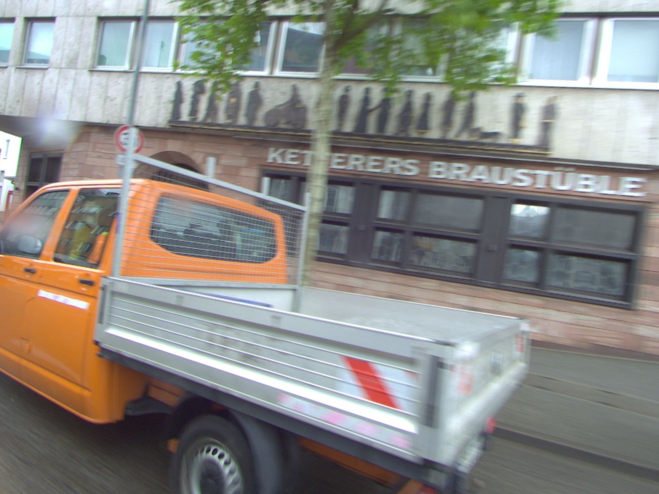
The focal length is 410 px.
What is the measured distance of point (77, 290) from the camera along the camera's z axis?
2833 millimetres

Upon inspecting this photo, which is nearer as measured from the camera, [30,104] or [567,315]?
[567,315]

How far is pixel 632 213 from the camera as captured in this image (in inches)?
345

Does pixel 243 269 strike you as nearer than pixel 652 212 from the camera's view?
Yes

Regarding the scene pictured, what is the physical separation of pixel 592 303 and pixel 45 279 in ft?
31.9

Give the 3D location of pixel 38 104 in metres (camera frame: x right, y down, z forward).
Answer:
(-9.22, -4.33, 13.31)

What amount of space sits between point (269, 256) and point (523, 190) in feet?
25.8

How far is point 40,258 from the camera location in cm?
308

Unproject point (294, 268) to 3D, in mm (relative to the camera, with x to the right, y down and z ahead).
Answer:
(-322, 190, 3706)

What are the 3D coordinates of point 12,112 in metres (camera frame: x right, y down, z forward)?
(-10.26, -4.19, 13.60)

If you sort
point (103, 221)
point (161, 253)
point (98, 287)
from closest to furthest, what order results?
1. point (161, 253)
2. point (98, 287)
3. point (103, 221)

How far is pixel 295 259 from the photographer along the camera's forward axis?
3603 mm

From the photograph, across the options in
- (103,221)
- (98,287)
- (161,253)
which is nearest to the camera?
(161,253)

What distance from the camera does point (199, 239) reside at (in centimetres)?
268

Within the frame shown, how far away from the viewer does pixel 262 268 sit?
334 centimetres

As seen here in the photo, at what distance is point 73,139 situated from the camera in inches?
538

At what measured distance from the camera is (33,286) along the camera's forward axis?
3190mm

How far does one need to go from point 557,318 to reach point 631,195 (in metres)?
2.99

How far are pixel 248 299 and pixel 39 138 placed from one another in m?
16.9

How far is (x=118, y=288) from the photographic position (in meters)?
2.59

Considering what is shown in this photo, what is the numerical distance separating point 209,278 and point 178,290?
31cm

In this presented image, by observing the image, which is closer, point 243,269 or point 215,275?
point 215,275

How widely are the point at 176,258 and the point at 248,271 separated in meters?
0.64
